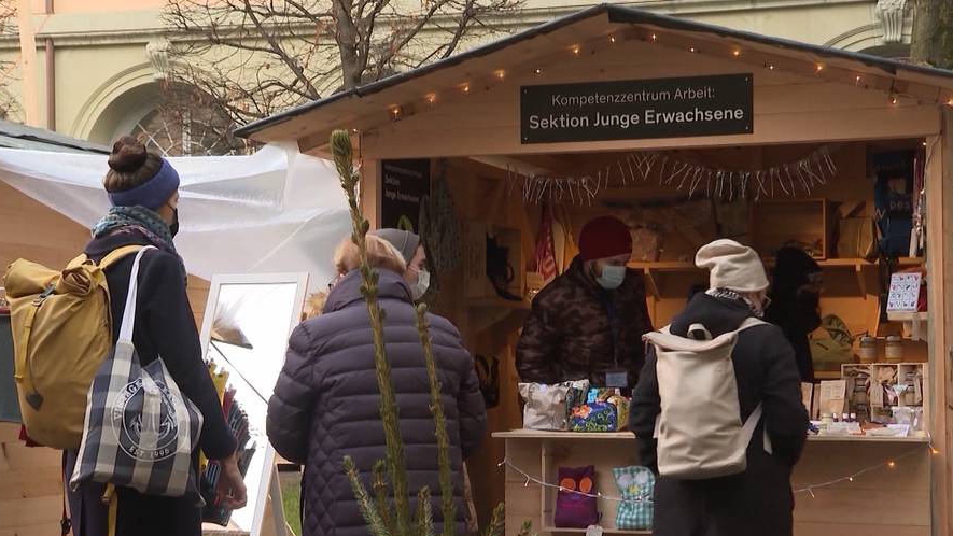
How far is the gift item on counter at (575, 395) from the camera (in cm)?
1415.3
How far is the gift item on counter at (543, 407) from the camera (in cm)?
1414.5
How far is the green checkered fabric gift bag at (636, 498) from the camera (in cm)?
1379.9
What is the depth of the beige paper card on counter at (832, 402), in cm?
1465.0
